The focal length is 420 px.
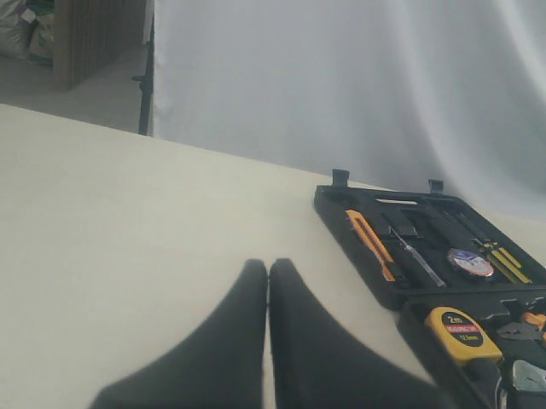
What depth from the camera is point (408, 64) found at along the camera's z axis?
65.1 cm

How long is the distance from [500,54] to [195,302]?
581mm

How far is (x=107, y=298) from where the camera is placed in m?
0.308

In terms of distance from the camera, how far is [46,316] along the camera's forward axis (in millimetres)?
281

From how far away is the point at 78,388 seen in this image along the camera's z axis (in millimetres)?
244

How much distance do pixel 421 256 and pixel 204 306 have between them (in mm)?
227

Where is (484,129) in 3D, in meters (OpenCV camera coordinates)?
(0.343, -0.091, 0.683)

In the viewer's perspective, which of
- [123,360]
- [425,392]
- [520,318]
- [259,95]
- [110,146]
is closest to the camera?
[425,392]

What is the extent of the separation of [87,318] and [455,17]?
24.43 inches

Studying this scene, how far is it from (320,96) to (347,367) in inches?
25.76

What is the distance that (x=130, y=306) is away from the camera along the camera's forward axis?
0.306 m

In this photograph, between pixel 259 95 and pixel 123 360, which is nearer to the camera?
pixel 123 360

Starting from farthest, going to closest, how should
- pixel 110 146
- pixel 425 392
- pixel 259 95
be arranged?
pixel 259 95
pixel 110 146
pixel 425 392

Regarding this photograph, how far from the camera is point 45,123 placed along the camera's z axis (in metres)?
0.523

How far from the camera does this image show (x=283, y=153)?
0.736 m

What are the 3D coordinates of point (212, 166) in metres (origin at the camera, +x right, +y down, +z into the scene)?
(-0.076, -0.024, 0.533)

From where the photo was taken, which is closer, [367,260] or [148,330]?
[148,330]

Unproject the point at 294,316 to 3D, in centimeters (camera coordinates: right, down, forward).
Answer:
(0.5, 2.6, 8.5)

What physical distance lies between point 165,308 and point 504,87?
0.604 m

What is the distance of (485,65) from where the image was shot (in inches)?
25.34

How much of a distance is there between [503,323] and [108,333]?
0.308 meters

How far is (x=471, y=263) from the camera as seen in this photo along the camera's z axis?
41.3cm
